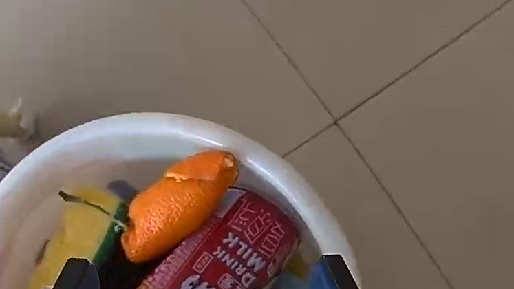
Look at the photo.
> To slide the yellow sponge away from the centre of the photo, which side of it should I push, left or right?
Right
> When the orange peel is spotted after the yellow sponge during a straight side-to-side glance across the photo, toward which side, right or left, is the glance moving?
Right
